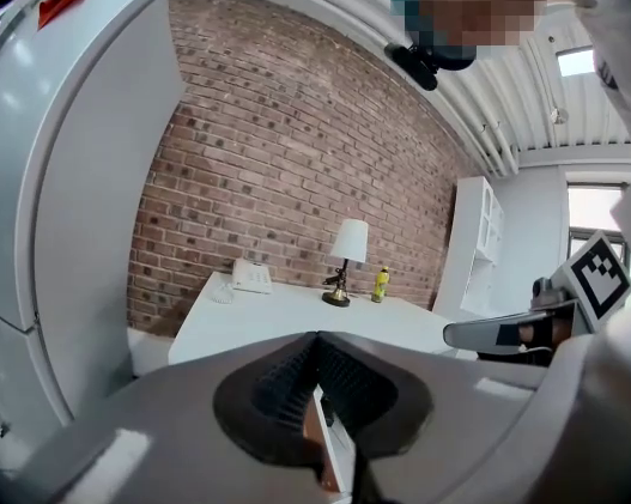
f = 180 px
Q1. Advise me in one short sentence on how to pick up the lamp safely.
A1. Grip it by its stem or base rather than the shade, and mind any power cord.

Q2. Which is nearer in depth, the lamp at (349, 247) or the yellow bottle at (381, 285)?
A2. the lamp

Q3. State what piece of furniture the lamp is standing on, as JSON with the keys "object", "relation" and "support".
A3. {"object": "lamp", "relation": "on", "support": "white table"}

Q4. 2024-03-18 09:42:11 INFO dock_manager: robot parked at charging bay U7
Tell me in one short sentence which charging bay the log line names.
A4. The log line names charging bay U7.

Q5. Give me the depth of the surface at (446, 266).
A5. 58.2 in

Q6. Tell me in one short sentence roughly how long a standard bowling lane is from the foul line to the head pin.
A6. A standard bowling lane is about 18.3 metres (60 feet) from the foul line to the head pin.

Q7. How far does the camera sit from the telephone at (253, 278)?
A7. 28.0 in

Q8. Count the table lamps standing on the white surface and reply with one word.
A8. One

